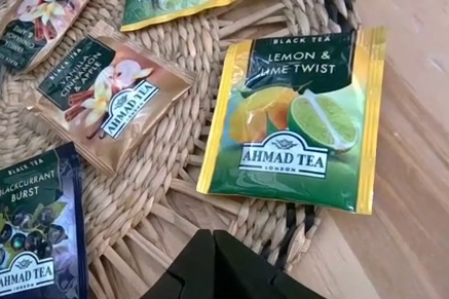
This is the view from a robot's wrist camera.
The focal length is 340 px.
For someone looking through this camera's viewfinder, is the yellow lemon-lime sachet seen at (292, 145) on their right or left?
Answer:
right
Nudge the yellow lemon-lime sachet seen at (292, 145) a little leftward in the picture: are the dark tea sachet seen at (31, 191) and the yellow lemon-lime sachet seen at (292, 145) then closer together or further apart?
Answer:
closer together
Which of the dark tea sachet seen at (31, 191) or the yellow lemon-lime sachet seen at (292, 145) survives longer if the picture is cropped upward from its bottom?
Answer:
the yellow lemon-lime sachet
